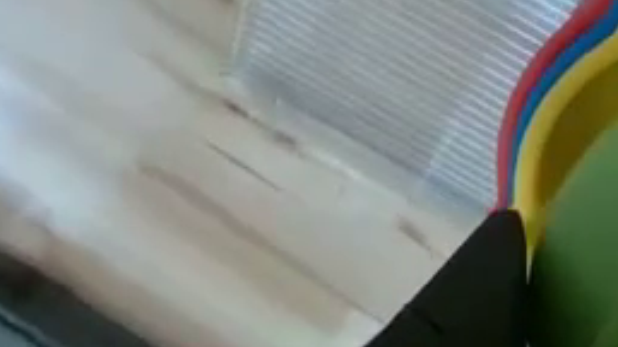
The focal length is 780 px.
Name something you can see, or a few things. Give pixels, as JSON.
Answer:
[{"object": "blue cup", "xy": [604, 22]}]

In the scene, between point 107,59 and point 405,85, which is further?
point 107,59

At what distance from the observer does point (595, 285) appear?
77 millimetres

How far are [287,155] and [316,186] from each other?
0.52 inches

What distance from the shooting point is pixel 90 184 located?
0.995 feet

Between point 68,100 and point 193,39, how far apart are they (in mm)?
65

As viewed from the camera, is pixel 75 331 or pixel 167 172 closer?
pixel 167 172

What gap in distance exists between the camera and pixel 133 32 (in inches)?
9.73

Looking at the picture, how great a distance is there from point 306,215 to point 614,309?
7.41 inches

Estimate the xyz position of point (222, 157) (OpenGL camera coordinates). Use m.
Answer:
(-0.026, 0.005, -0.262)

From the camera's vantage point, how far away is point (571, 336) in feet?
0.254

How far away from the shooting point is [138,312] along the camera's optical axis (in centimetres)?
34.1

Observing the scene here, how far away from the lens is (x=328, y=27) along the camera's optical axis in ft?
0.689

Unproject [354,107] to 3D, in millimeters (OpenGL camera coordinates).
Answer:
(13, 19, -222)

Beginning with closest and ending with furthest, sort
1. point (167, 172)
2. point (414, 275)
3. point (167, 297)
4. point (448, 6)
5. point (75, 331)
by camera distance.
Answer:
point (448, 6) → point (414, 275) → point (167, 172) → point (167, 297) → point (75, 331)

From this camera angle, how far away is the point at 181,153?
270 mm

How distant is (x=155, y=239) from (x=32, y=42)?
0.082 metres

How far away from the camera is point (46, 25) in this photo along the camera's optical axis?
0.866ft
